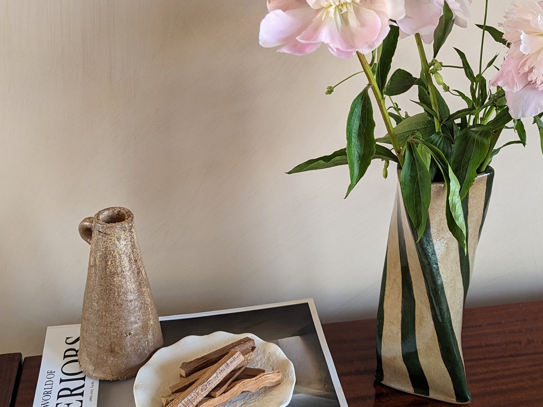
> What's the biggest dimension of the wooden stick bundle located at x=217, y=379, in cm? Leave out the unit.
10.7
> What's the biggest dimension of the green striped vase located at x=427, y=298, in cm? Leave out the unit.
19.8
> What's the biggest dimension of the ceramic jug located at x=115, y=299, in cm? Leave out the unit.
15.7
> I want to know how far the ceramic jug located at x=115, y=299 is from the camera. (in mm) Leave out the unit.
859
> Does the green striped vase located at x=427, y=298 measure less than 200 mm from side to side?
yes
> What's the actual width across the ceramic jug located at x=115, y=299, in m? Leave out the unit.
0.063
